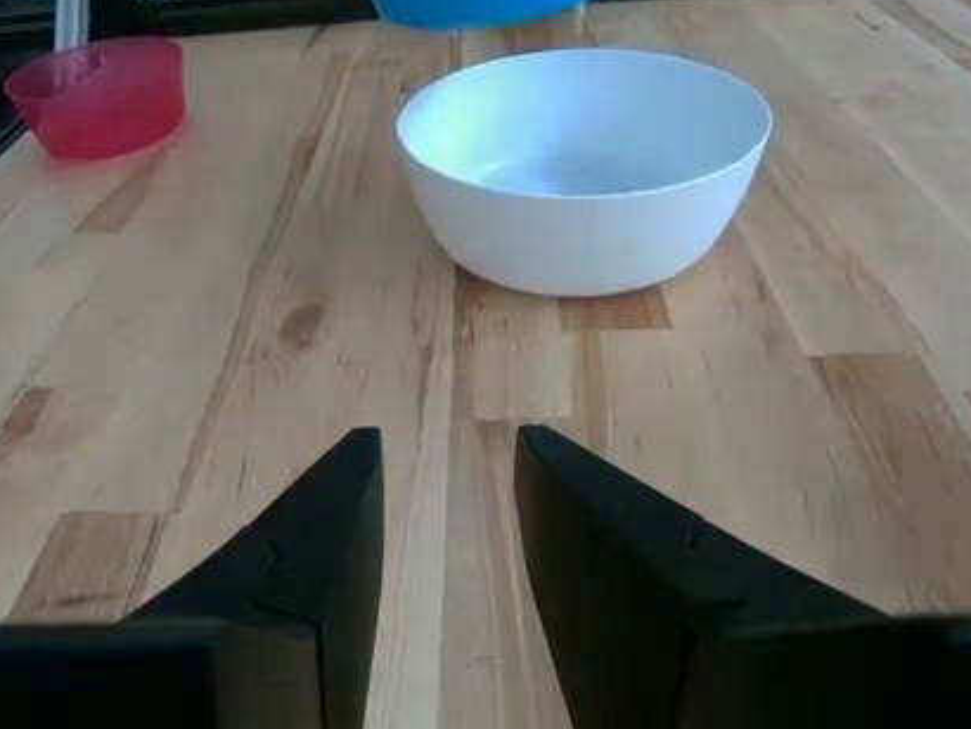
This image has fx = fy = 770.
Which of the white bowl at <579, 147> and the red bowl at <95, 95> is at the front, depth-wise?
It's the white bowl.
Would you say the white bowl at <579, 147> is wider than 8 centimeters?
Yes.
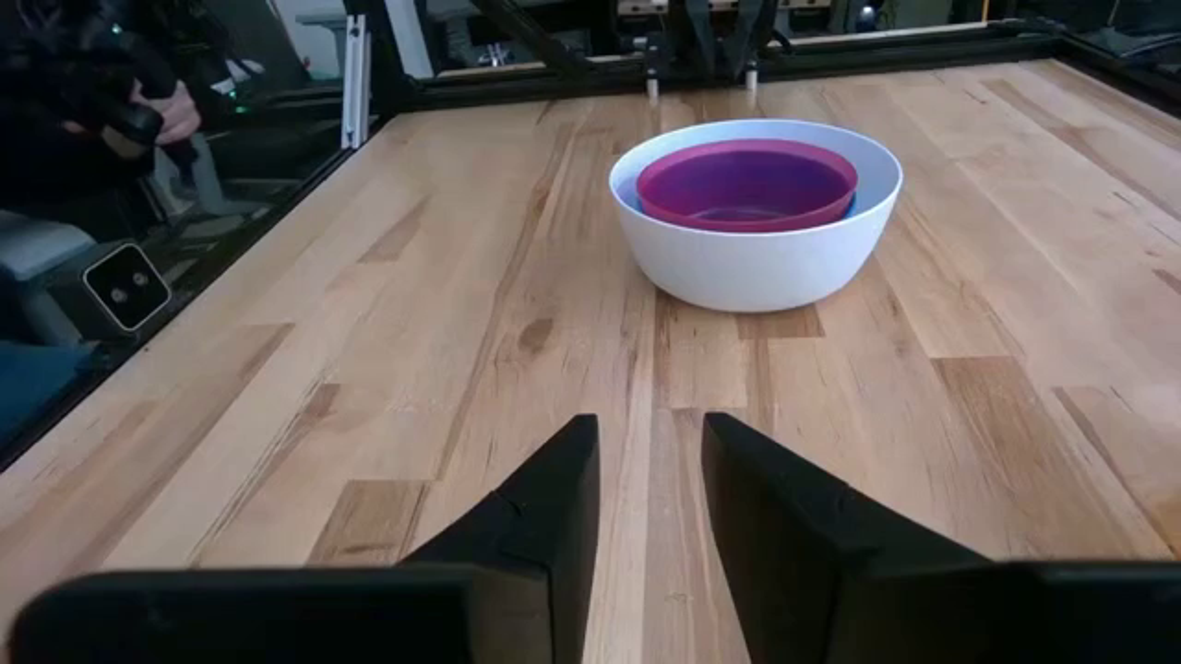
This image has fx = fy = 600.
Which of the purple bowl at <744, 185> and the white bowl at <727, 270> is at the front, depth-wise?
It's the white bowl.
